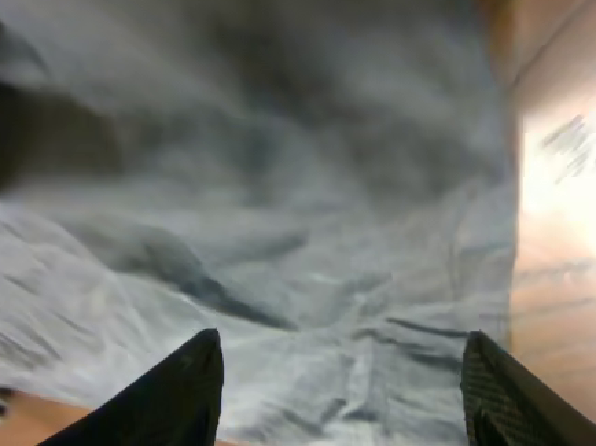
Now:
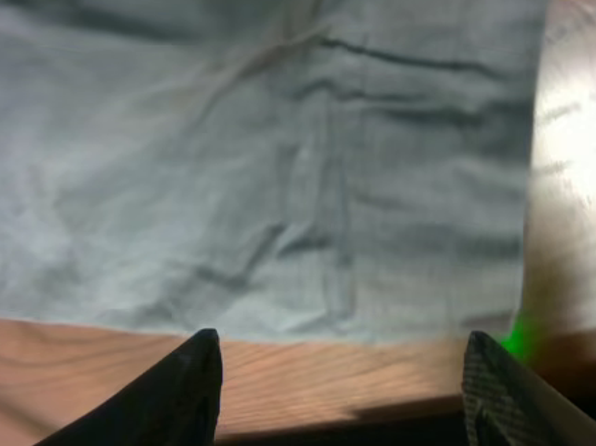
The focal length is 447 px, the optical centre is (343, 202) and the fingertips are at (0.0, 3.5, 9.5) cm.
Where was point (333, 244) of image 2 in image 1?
[378, 420]
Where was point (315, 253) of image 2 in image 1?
[366, 423]
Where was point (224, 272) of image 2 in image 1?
[304, 418]
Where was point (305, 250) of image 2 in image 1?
[360, 419]
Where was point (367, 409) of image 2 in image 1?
out of view
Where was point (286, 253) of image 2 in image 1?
[347, 418]
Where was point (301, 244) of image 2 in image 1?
[357, 415]
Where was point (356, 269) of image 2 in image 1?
[394, 440]
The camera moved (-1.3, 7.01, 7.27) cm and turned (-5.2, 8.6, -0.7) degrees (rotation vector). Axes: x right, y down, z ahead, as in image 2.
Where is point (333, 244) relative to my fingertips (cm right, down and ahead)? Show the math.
Match in image 1: (378, 420)
Lens distortion: small
Without the rotation = (378, 420) rotated by (5.2, -8.6, 0.7) degrees = (308, 372)
Disparity in y = 372 − 244 = 128 px
Pixels from centre = 372 − 202 = 170 px
Depth = (focal length × move down − pixels from centre × move ahead) ÷ disparity = (447 × 7.01 − 170 × 7.27) ÷ 128 = (3133.47 − 1235.9) ÷ 128 = 1897.57 ÷ 128 = 14.8 cm
Right of the camera = (x − centre x) × depth ÷ focal length = (333 − 343) × 14.8 ÷ 447 = -0.3 cm
Down from the camera = (y − centre y) × depth ÷ focal length = (244 − 202) × 14.8 ÷ 447 = 1.4 cm
Offset = (right, down, depth) − fingertips = (-0.3, 1.4, 14.8) − (0.0, 3.5, 9.5) = (-0.3, -2.1, 5.3) cm
Between the fingers? no
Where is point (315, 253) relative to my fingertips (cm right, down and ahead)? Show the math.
Match in image 1: (366, 423)
Lens distortion: small
Without the rotation = (366, 423) rotated by (5.2, -8.6, 0.7) degrees = (297, 375)
Disparity in y = 375 − 253 = 122 px
Pixels from centre = 375 − 202 = 173 px
Depth = (focal length × move down − pixels from centre × move ahead) ÷ disparity = (447 × 7.01 − 173 × 7.27) ÷ 122 = (3133.47 − 1257.71) ÷ 122 = 1875.76 ÷ 122 = 15.4 cm
Right of the camera = (x − centre x) × depth ÷ focal length = (315 − 343) × 15.4 ÷ 447 = -1.0 cm
Down from the camera = (y − centre y) × depth ÷ focal length = (253 − 202) × 15.4 ÷ 447 = 1.8 cm
Offset = (right, down, depth) − fingertips = (-1.0, 1.8, 15.4) − (0.0, 3.5, 9.5) = (-1.0, -1.7, 5.9) cm
Between the fingers? no
